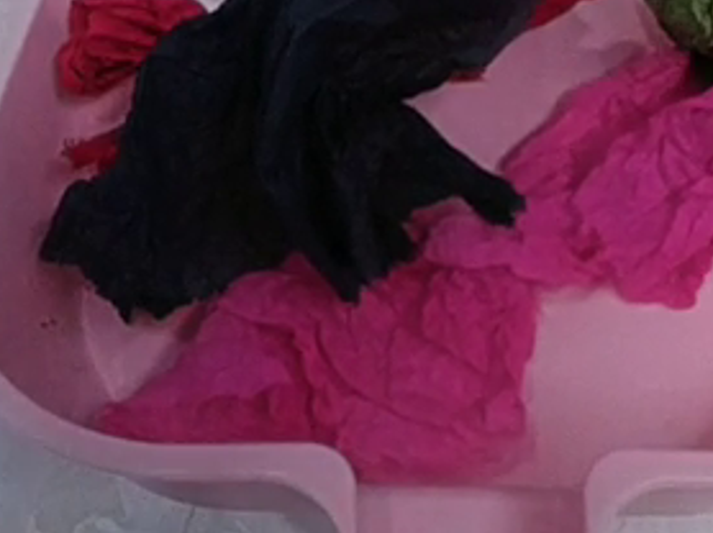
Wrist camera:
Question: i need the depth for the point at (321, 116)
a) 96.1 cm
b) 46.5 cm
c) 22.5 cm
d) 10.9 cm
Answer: d)

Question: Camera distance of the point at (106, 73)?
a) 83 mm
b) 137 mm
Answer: b)

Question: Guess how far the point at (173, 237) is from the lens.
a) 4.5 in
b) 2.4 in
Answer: a)

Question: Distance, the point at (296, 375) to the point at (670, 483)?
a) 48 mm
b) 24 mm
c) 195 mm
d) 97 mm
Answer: a)

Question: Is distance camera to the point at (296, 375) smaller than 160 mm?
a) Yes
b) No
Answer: a)

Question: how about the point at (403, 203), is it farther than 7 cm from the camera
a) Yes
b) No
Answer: a)

